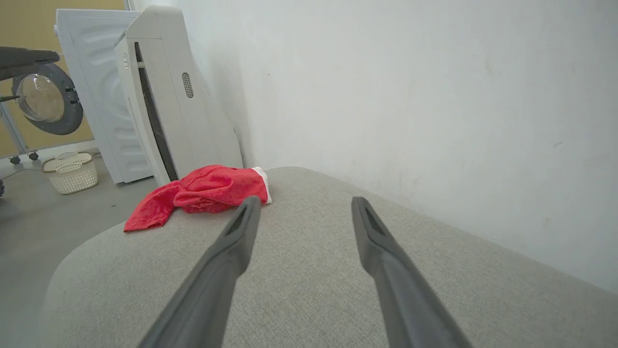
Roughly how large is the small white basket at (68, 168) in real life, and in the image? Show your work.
Actual span ≈ 22.6 cm
Opposite edges: (64, 153), (75, 192)
Apparent span = √((75 - 64)² + (192 - 153)²) = 41 px
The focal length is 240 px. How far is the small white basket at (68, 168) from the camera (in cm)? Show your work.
Distance from the camera = focal length · actual span / apparent span = 240 · 22.6 / 41 = 132.3 cm
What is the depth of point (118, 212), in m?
1.159
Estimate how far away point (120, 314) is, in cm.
24.7
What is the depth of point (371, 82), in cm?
54.1
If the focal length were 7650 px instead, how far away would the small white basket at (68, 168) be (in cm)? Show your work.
Distance from the camera = focal length · actual span / apparent span = 7650 · 22.6 / 41 = 4216.8 cm
